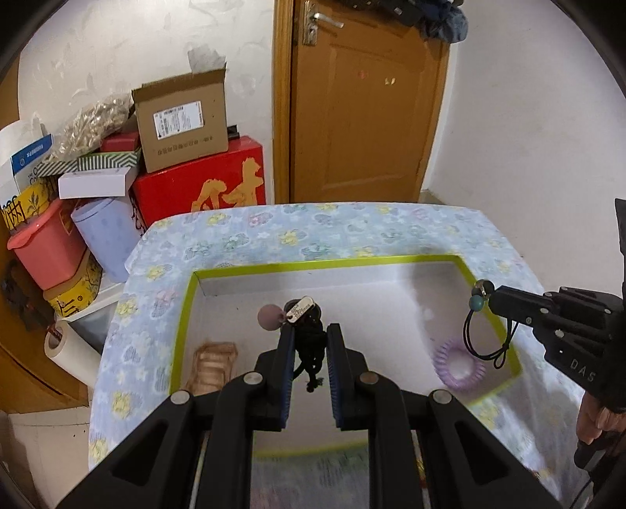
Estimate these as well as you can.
### please estimate depth for pixel (x=463, y=176)
Don't use digits.
one hundred eight centimetres

### Pixel (x=313, y=127) is less than 100 centimetres from camera, true?
yep

### Find the distance between pixel (x=463, y=176) and pixel (x=413, y=253). Don't use digits.
one hundred nineteen centimetres

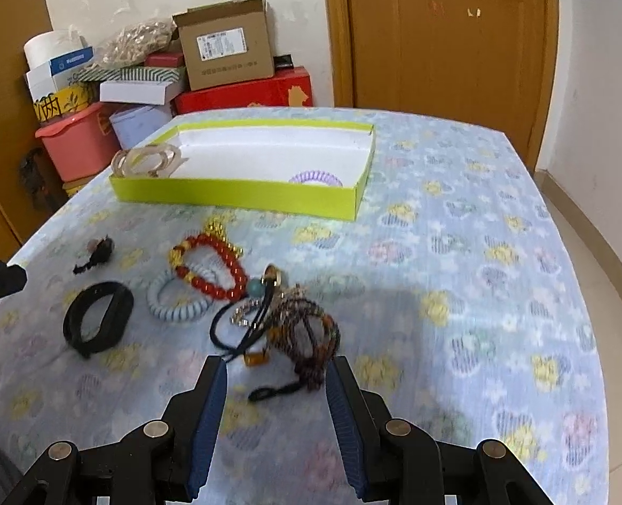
### please estimate depth for pixel (x=87, y=461)
Don't use digits.
five centimetres

### Pixel (x=48, y=382) is less than 32 centimetres from camera, true?
yep

### Find the distance between pixel (x=139, y=488) and pixel (x=48, y=382). Don't use digits.
twenty centimetres

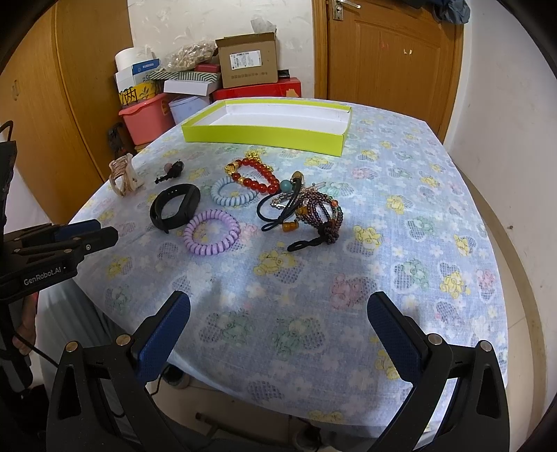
### please estimate depth for pixel (x=388, y=164)
Don't use digits.
twenty-six centimetres

### Pixel (x=459, y=257) is less than 10 centimetres from camera, true?
nope

### Find the distance between pixel (x=129, y=129) and pixel (x=283, y=304). Don't use digits.
one hundred six centimetres

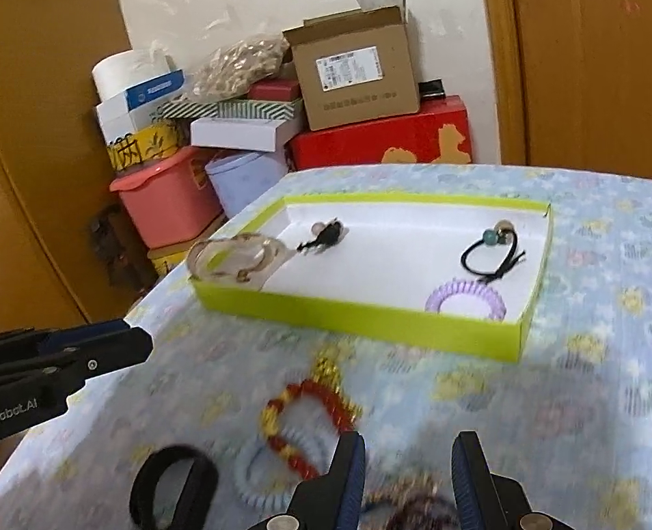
### please estimate depth for pixel (x=266, y=453)
Don't use digits.
twenty-two centimetres

### Pixel (x=524, y=155) is less than 40 centimetres from camera, true?
nope

### Find the distance between pixel (x=268, y=395) and pixel (x=472, y=369). Don't use digits.
thirteen centimetres

